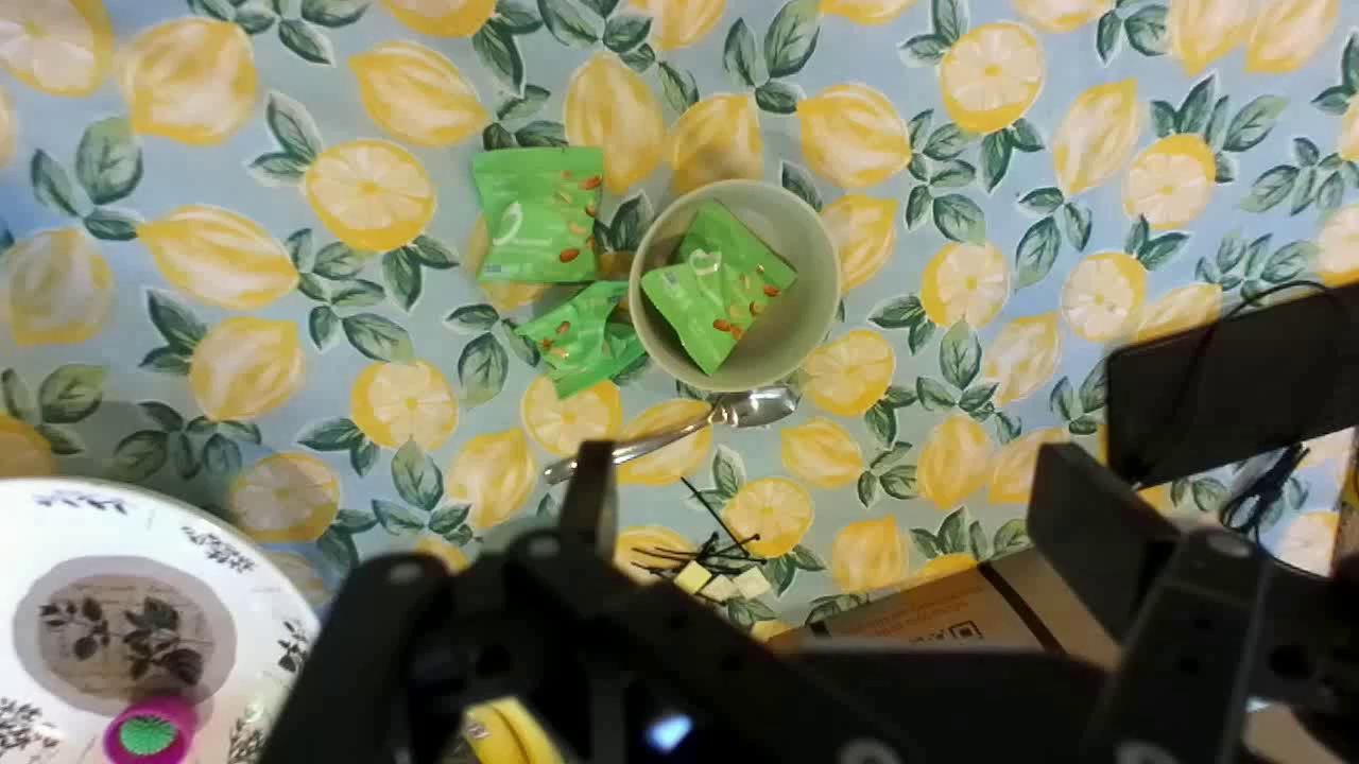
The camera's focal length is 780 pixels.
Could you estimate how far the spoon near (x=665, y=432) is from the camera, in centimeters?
62.0 cm

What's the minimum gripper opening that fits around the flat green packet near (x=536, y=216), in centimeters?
7.7 cm

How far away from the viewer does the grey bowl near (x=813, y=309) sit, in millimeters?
557 mm

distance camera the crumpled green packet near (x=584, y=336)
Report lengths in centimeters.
54.9 cm

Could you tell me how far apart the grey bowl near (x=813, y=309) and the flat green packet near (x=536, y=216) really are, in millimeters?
204 mm

